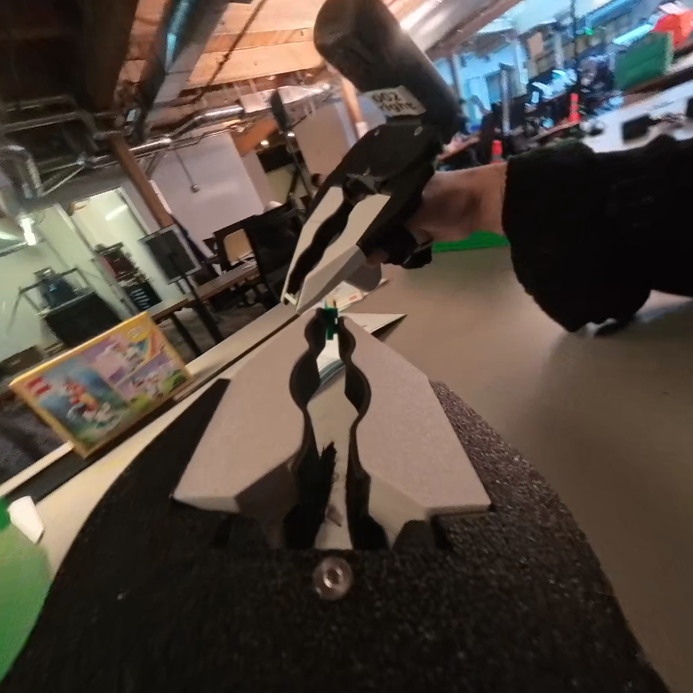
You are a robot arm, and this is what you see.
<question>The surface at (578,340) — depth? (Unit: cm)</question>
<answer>About 29.3 cm.</answer>
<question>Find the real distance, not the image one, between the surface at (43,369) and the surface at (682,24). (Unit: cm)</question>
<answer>That's roughly 561.1 cm.</answer>
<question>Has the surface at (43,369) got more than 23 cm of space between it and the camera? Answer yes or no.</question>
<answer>Yes</answer>
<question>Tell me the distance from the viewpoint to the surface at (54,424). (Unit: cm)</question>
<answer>I'd say 43.0 cm.</answer>
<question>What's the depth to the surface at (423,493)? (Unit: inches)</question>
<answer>Looks like 2.6 in.</answer>
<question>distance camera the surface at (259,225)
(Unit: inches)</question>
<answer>I'd say 84.3 in.</answer>
